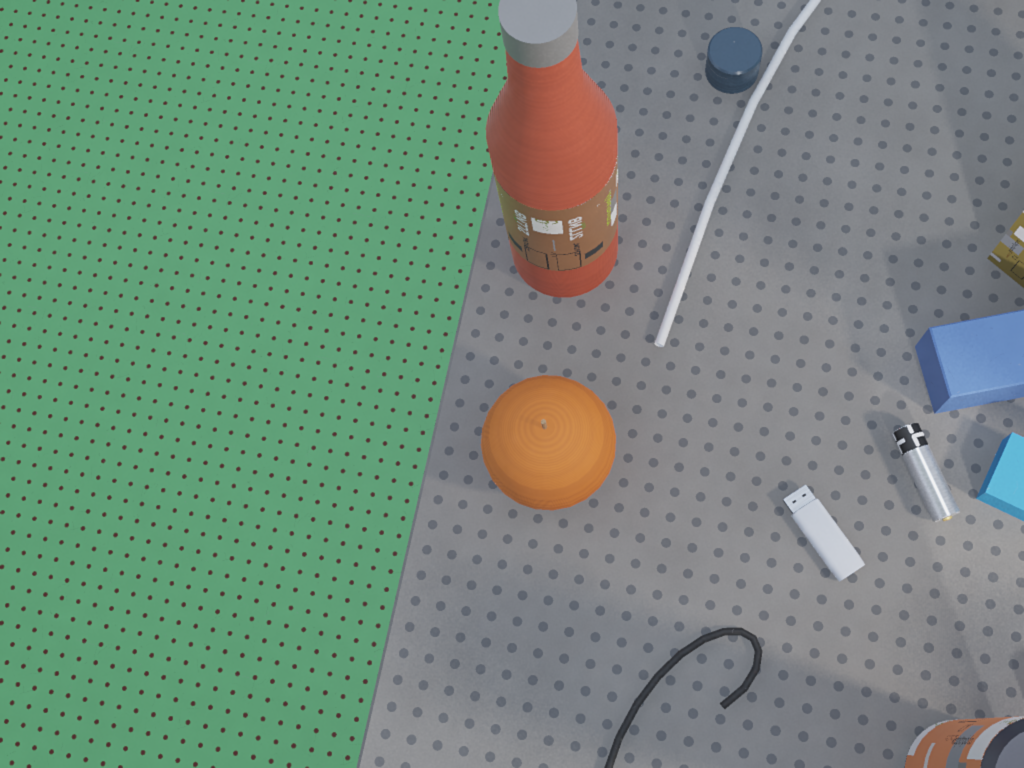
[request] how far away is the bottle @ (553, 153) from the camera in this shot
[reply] 20.3 in
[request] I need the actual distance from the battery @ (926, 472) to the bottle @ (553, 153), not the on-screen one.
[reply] 10.1 in
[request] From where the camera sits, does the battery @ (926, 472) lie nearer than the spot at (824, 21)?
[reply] yep
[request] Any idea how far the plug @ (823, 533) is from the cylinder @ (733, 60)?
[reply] 10.6 in
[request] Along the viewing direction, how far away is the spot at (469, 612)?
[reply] 24.3 in
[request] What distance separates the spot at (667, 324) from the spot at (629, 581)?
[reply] 5.5 in
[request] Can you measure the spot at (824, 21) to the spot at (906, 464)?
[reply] 10.6 in
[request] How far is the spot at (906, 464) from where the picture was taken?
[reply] 24.2 in
